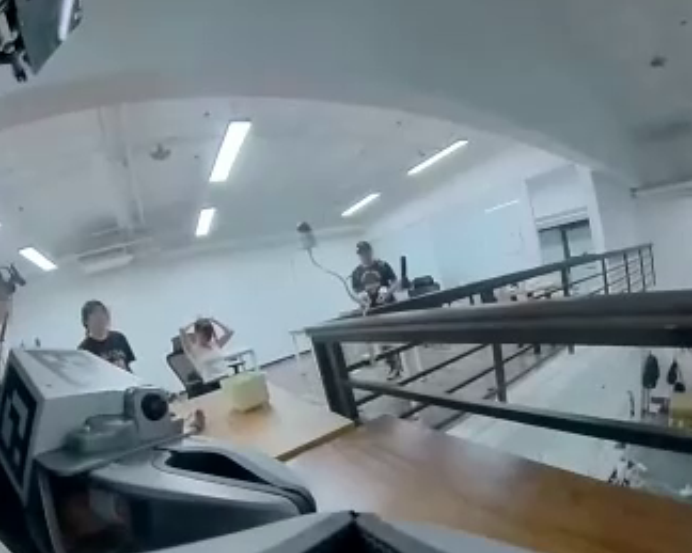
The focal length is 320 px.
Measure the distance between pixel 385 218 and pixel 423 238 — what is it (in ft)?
2.928

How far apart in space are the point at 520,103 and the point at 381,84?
1502mm

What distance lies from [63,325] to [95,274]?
3.702 ft

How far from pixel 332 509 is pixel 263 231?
6513mm

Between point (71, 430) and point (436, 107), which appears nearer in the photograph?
point (71, 430)

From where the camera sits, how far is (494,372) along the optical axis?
221.4cm

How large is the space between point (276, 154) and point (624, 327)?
202.21 inches

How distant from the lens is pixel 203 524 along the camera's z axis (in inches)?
4.47

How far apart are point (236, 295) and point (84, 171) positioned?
342.7cm

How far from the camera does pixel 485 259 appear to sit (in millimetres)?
5336

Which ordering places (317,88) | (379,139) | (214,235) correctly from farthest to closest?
1. (214,235)
2. (379,139)
3. (317,88)

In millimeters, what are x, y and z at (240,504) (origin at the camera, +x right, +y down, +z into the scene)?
(-49, 99, 116)

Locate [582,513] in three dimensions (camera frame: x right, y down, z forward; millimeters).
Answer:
(348, 324, 315)

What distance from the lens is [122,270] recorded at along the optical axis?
5546 millimetres

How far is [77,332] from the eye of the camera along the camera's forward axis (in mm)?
5017

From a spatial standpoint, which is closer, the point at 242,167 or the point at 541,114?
the point at 541,114

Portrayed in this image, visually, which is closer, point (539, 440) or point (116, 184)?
point (539, 440)

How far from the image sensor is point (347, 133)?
4.893 meters

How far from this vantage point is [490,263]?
5.299m

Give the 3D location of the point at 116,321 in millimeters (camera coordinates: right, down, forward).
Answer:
(-4304, 641, 5356)

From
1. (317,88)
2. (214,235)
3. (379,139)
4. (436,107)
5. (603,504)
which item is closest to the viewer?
(603,504)

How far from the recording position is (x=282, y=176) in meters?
5.697

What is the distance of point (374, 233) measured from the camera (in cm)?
656.5
